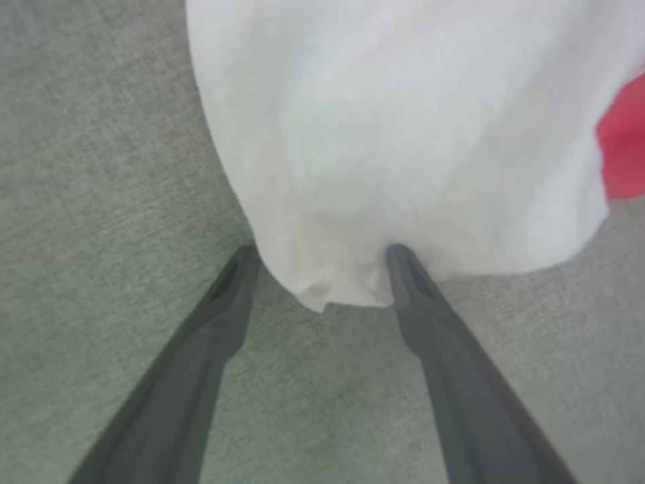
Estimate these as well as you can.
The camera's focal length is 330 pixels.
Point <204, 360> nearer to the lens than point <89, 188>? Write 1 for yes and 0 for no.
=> 1
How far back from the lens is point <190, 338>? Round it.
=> ~7 centimeters
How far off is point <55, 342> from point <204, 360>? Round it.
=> ~6 centimeters
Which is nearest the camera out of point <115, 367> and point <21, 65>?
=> Point <21, 65>
